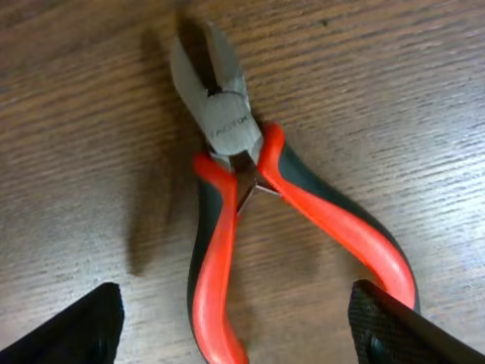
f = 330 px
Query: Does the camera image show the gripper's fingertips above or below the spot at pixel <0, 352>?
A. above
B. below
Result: A
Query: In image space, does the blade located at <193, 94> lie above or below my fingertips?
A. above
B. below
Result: A
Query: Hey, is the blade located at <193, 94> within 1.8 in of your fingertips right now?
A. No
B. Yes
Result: A
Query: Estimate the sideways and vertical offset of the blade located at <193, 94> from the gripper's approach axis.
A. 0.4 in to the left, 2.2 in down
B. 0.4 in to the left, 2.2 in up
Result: B
